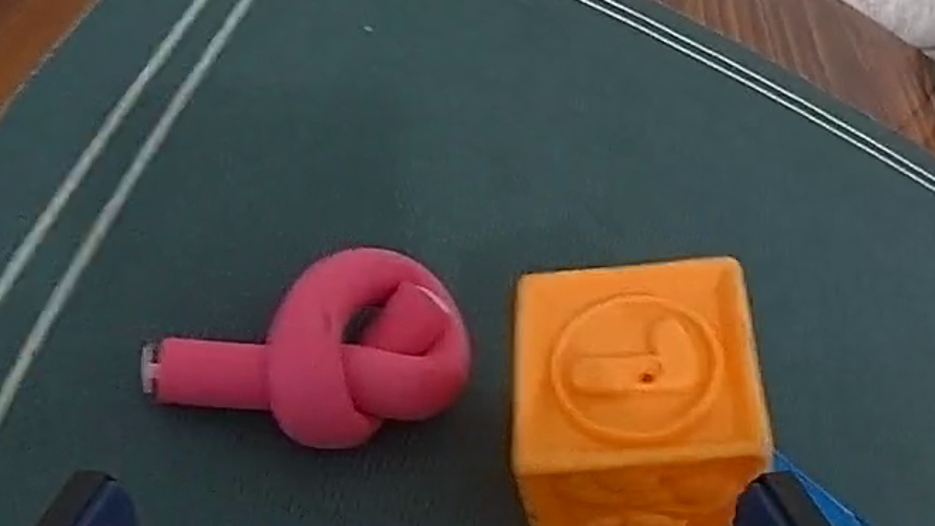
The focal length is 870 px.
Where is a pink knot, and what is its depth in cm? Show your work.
Position in the image: (329, 386)
Edges: (280, 306), (350, 446)
Apparent size = √((350 - 280)² + (446 - 306)²) = 157 px
Real size ≈ 3.6 cm
Distance from the camera = focal length × real size / apparent size = 870 × 3.6 / 157 = 19.9 cm
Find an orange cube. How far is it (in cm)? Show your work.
Position in the image: (643, 424)
Edges: (512, 425), (764, 403)
Apparent size = √((764 - 512)² + (425 - 403)²) = 253 px
Real size ≈ 5.3 cm
Distance from the camera = focal length × real size / apparent size = 870 × 5.3 / 253 = 18.2 cm
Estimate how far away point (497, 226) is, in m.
0.28
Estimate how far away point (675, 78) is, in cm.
39.5
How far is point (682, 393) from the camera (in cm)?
17.5
